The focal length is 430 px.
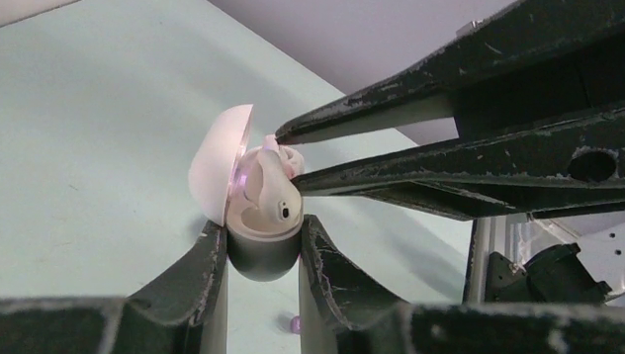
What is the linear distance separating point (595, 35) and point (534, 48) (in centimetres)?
1.3

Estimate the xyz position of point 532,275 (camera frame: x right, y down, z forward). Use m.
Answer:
(0.267, 0.120, 0.544)

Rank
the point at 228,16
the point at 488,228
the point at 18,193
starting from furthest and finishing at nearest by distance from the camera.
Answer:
1. the point at 228,16
2. the point at 488,228
3. the point at 18,193

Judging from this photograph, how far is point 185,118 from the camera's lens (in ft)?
1.85

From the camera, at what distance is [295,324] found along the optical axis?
440 millimetres

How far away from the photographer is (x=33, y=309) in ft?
0.10

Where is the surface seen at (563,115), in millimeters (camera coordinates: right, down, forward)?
(63, -16, 112)

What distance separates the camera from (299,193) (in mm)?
134

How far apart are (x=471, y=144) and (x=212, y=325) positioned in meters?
0.08

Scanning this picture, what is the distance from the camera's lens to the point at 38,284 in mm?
353

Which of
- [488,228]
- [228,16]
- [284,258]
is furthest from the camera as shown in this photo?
[228,16]

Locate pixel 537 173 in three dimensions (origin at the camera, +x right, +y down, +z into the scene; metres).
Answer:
(0.056, -0.001, 0.112)

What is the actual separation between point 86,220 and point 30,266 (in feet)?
0.22

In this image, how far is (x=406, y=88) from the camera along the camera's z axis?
12.3 centimetres

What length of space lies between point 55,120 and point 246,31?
0.41 meters

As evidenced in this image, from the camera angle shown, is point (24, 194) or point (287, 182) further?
point (24, 194)

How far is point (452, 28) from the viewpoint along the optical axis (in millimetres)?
725

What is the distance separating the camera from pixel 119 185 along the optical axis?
453 millimetres

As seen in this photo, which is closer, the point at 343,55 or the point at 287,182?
the point at 287,182

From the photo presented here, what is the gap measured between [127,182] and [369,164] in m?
0.40

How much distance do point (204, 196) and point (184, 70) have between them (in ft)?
1.79

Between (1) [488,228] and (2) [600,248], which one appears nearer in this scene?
(2) [600,248]

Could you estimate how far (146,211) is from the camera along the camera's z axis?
0.45 meters
